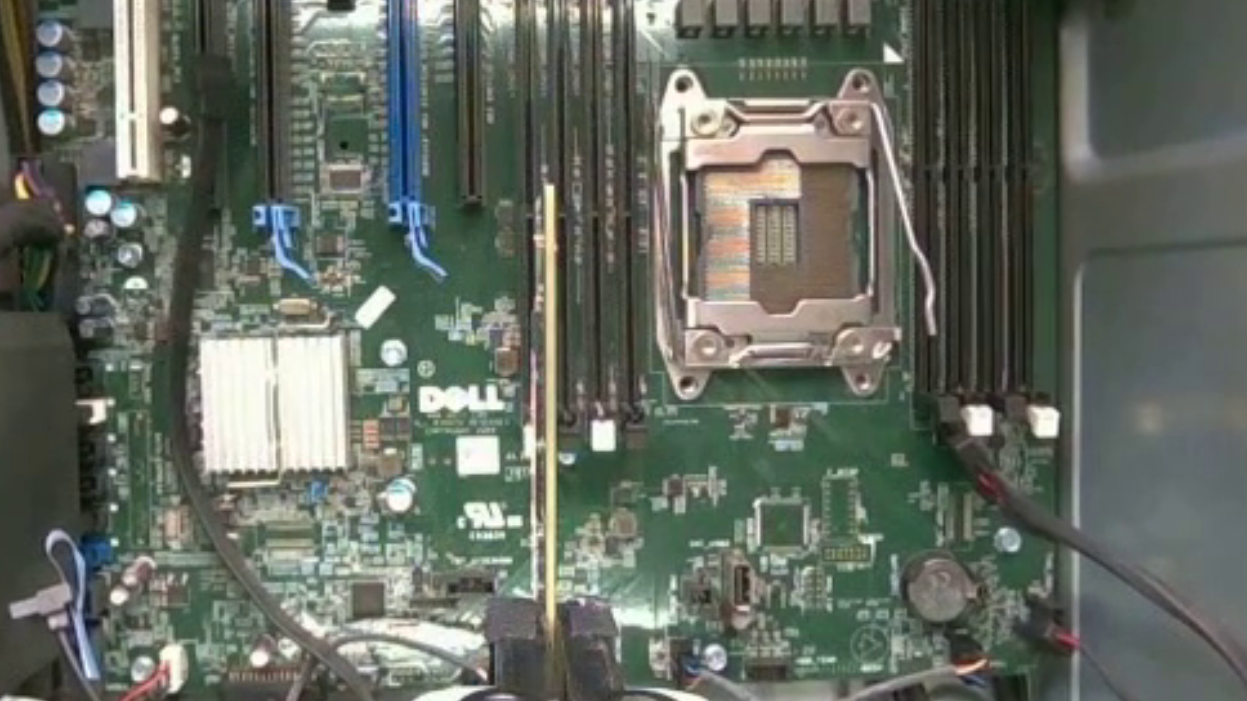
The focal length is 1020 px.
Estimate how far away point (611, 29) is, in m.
0.32
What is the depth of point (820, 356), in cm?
31.8
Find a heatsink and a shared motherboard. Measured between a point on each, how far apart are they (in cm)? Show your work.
Heatsink: pixel (271, 387), depth ≈ 31.5 cm
Shared motherboard: pixel (637, 217), depth ≈ 32.0 cm
Offset in the image plane ≈ 12.6 cm
Depth offset = 32.0 - 31.5 = 0.5 cm
Total distance = √(offset in the image plane² + depth offset²) = √(12.6² + 0.5²) = 12.6 cm
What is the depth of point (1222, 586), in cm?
25.8
